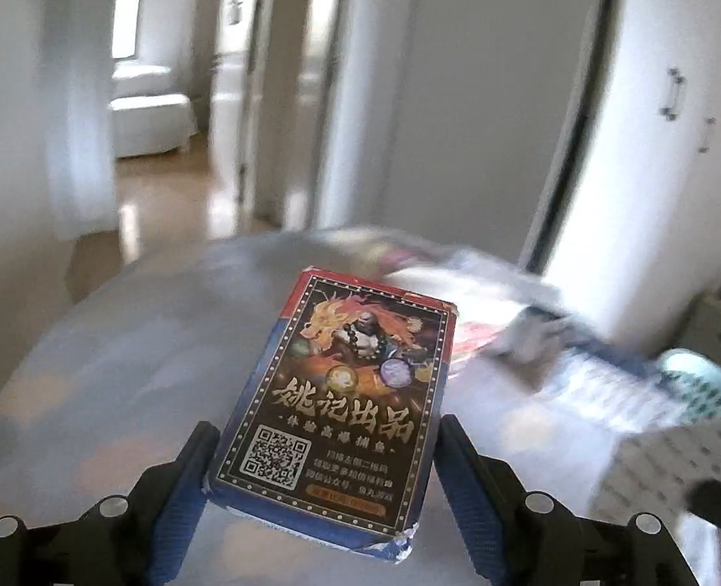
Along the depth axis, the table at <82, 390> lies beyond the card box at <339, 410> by 104 mm.
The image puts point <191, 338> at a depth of 279 mm.
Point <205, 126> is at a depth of 3602 mm.
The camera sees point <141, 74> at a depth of 3350 mm.
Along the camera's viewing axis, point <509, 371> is 322 mm out.
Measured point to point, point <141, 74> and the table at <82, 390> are 4507 mm apart.
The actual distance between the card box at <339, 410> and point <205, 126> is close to 4199 mm.
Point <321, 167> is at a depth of 1065 mm.
